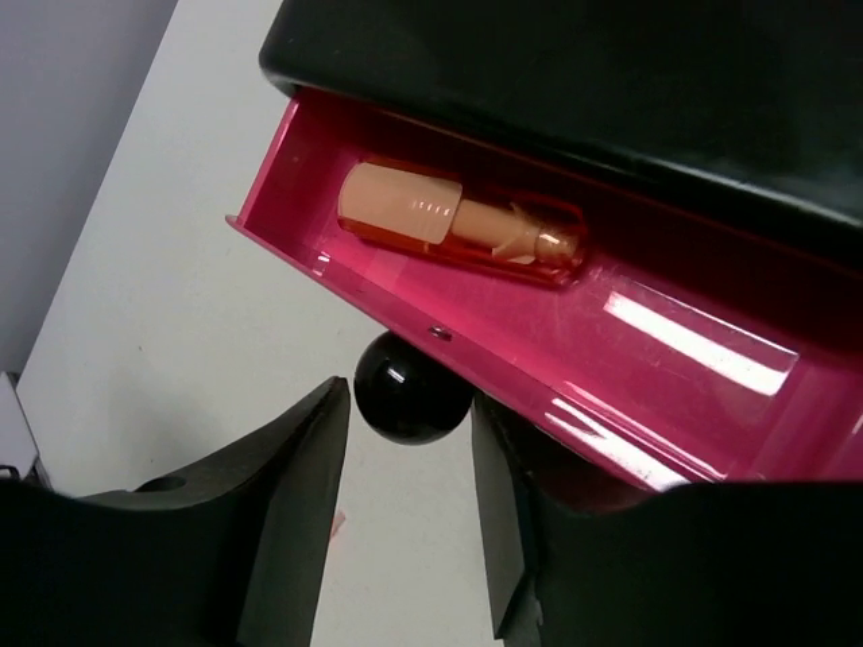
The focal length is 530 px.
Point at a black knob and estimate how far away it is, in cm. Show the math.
Location: (411, 398)
Edges: (357, 364), (454, 427)
Size in the image = √((454 − 357)² + (427 − 364)²) = 116 px
Actual size ≈ 3.0 cm
Distance = focal length × actual size / size in the image = 530 × 3.0 / 116 = 13.7 cm
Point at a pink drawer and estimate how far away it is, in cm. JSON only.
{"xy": [699, 356], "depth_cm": 11.7}
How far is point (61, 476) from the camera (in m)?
0.578
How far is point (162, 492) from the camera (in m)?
0.068
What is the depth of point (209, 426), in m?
0.437
